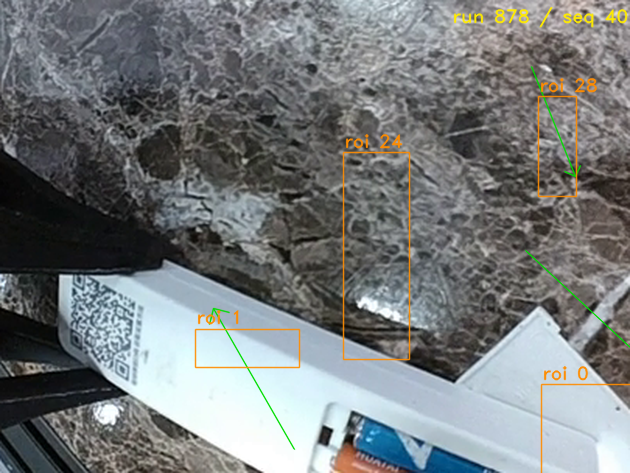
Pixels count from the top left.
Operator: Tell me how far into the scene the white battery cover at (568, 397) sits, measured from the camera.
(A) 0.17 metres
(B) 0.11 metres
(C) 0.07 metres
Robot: (B) 0.11 metres
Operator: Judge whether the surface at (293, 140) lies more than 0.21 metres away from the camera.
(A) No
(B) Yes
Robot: (A) No
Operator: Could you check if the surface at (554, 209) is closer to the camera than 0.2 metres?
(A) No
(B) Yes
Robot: (B) Yes
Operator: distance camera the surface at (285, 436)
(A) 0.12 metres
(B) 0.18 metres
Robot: (A) 0.12 metres
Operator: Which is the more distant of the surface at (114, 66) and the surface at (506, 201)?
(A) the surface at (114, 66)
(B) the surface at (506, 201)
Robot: (A) the surface at (114, 66)
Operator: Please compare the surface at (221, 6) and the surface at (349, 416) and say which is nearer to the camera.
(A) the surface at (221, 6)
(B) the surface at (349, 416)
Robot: (B) the surface at (349, 416)
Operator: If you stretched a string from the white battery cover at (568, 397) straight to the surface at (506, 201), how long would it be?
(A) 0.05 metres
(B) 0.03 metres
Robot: (A) 0.05 metres
